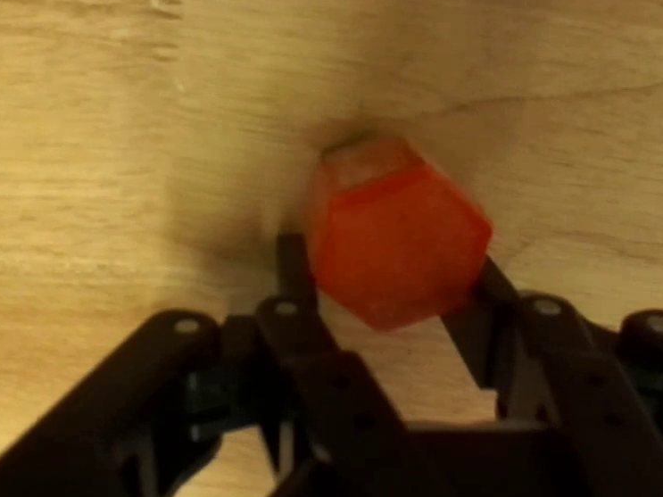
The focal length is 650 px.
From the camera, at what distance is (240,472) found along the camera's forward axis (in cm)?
20.2

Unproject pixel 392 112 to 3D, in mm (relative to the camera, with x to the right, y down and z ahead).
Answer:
(15, -33, 161)

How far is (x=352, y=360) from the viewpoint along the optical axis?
4.04 inches

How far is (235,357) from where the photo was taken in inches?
4.64

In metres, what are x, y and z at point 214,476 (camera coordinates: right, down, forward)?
(-0.036, 0.070, 0.201)

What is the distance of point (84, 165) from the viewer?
159mm

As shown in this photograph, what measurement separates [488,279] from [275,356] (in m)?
0.059

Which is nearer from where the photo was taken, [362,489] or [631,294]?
[362,489]

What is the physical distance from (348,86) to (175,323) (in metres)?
0.074

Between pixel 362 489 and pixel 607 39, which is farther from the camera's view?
pixel 607 39

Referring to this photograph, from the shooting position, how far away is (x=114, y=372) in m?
0.102

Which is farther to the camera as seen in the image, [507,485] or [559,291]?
[559,291]

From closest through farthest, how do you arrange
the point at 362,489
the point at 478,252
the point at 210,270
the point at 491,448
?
1. the point at 362,489
2. the point at 491,448
3. the point at 478,252
4. the point at 210,270

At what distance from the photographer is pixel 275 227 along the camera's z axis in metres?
0.170

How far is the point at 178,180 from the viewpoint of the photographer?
162 mm

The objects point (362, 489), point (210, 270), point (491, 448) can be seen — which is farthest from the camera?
point (210, 270)

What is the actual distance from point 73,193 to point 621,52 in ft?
0.450

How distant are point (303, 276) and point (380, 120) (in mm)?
46

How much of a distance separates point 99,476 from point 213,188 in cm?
9.3

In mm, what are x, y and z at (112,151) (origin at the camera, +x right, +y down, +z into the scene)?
(-54, -24, 158)

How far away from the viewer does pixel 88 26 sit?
0.477 feet

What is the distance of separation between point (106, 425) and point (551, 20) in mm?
130

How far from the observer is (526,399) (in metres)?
0.117
